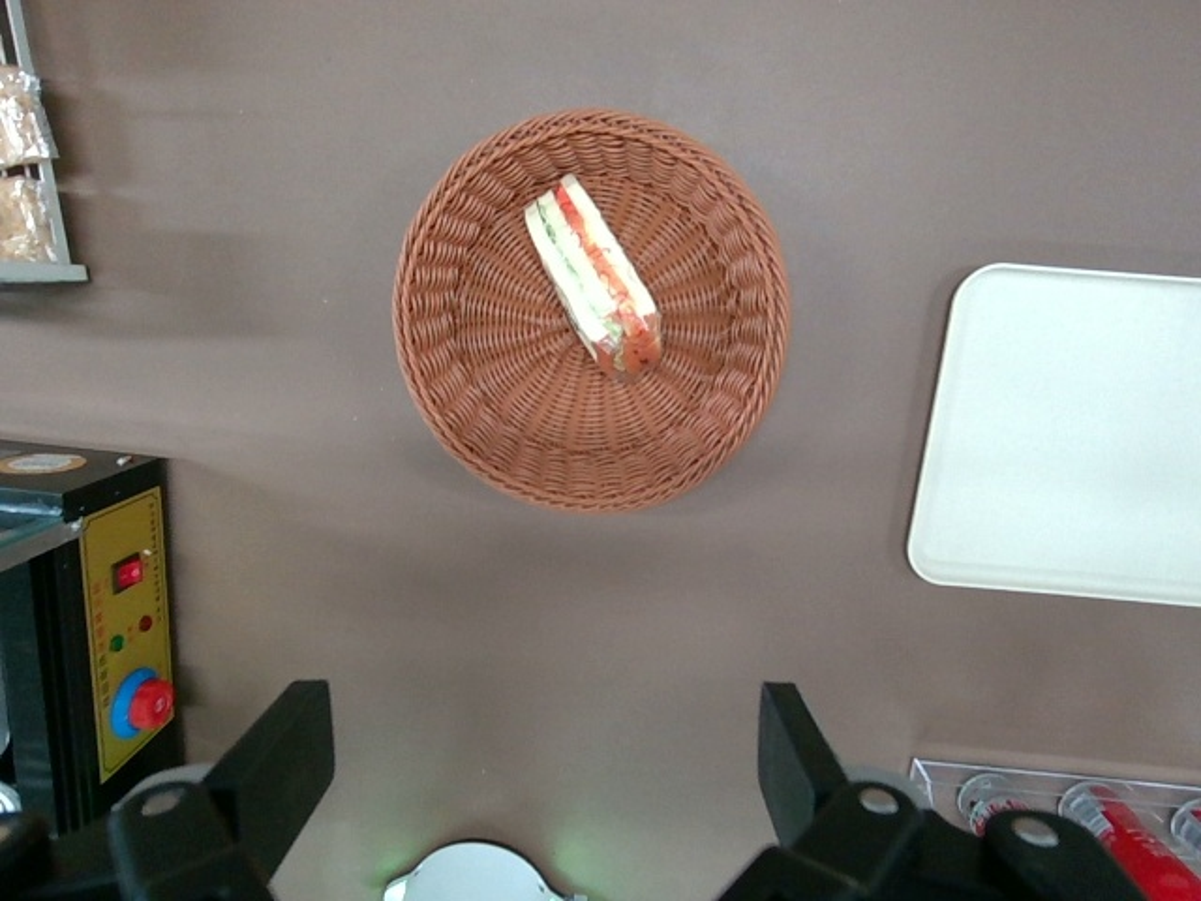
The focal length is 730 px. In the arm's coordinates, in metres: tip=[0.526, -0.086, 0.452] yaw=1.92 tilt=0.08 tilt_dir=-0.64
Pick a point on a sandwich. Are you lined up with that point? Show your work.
Sandwich: at (592, 274)
Where the gripper would land: (622, 412)
Error right in the image ≈ -0.016 m
Error up in the image ≈ 0.105 m
Image right, in the arm's axes = (cos(yaw), sin(yaw)) = (cos(1.92), sin(1.92)) = (-0.342, 0.940)
Image up, in the arm's axes = (-sin(yaw), cos(yaw)) = (-0.940, -0.342)
Move = error right * image right + error up * image up = -0.016 * (-0.342, 0.940) + 0.105 * (-0.940, -0.342) = (-0.093, -0.051) m
New position = tip + move = (0.526, -0.086) + (-0.093, -0.051) = (0.433, -0.137) m
Distance to move = sqrt((-0.093)^2 + (-0.051)^2) = 0.106 m
Lined up (within 0.02 m)? 0.106 >= 0.02, so no
